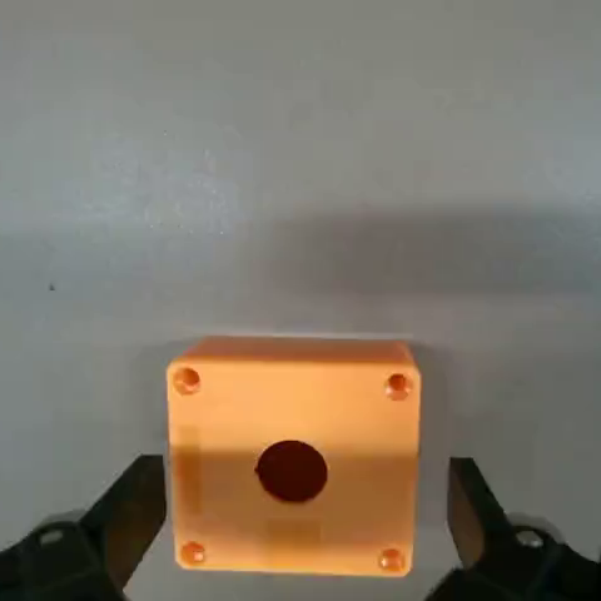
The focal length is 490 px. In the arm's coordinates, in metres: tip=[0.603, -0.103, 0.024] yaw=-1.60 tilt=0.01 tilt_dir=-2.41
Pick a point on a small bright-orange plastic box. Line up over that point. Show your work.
Small bright-orange plastic box: at (358, 502)
Where the gripper would land: (309, 464)
Gap right in the image ≈ 0.016 m
Gap up in the image ≈ -0.011 m
Image right, in the arm's axes = (cos(yaw), sin(yaw)) = (cos(-1.60), sin(-1.60)) = (-0.029, -1.000)
Image up, in the arm's axes = (-sin(yaw), cos(yaw)) = (1.000, -0.029)
Move = gap right * image right + gap up * image up = 0.016 * (-0.029, -1.000) + (-0.011) * (1.000, -0.029) = (-0.011, -0.016) m
Target = tip + move = (0.603, -0.103) + (-0.011, -0.016) = (0.592, -0.119) m
Distance to move = sqrt((-0.011)^2 + (-0.016)^2) = 0.019 m
Lined up already (within 0.02 m)? 0.019 < 0.02, so yes
